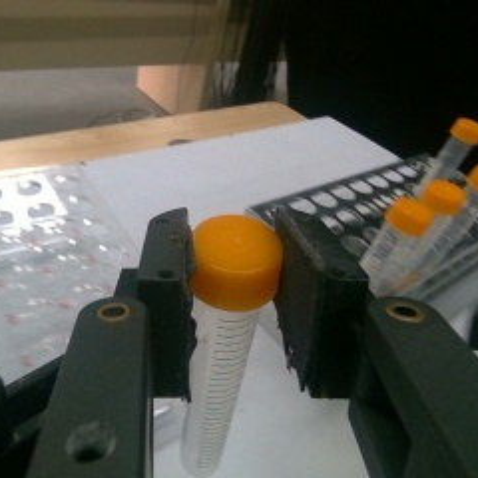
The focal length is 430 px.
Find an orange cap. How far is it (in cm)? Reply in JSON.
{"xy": [236, 257], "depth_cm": 9.1}
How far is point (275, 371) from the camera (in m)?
0.282
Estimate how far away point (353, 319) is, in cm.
7.6
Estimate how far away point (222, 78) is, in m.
1.880
